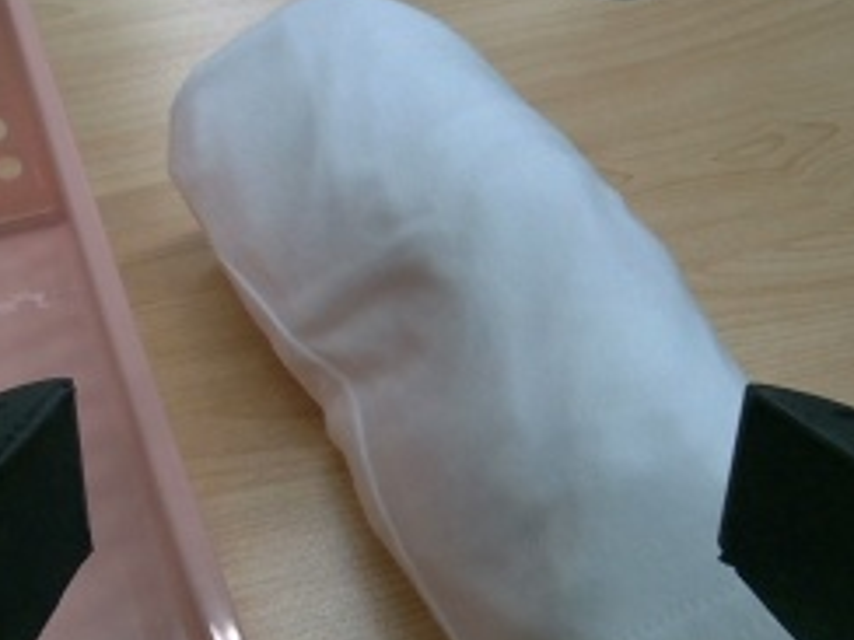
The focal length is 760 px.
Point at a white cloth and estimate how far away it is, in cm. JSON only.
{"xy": [467, 295], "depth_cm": 15.8}
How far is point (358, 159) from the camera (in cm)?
18.6
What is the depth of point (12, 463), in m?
0.08
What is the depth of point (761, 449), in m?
0.09
